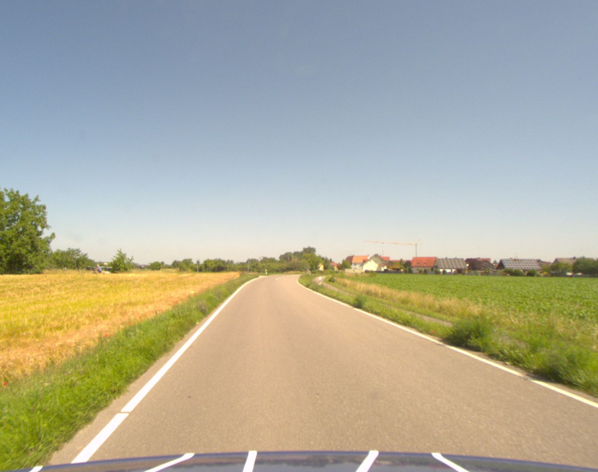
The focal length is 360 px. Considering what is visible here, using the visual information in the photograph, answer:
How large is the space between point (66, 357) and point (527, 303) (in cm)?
2983

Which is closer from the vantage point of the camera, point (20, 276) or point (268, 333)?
point (268, 333)

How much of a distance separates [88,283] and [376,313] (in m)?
27.2

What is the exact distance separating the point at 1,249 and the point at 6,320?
31616mm

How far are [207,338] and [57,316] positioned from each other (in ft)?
25.8

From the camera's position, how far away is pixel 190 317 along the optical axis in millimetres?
9480

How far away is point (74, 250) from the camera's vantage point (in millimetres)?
64000

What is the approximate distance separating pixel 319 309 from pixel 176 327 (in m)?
7.48

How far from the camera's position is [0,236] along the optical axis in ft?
113

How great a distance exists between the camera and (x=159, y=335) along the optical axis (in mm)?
7423

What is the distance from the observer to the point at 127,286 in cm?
2939

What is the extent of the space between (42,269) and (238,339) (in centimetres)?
4163

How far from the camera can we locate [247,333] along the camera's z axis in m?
8.88

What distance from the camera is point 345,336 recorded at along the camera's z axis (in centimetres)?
901

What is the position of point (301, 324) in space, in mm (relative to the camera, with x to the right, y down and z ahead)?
(-18, 2667, 10494)

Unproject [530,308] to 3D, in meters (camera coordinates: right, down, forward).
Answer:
(14.31, 4.74, 24.40)

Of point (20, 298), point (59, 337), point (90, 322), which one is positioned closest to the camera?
point (59, 337)

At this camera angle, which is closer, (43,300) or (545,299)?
(43,300)

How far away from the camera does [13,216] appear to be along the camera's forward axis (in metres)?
36.6

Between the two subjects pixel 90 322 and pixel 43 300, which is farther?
pixel 43 300

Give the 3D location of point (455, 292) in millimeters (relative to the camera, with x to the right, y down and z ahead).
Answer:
(15573, 6038, 38810)

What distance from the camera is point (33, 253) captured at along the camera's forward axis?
37972mm

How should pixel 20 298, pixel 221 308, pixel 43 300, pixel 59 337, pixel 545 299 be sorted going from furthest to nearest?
pixel 545 299, pixel 20 298, pixel 43 300, pixel 221 308, pixel 59 337
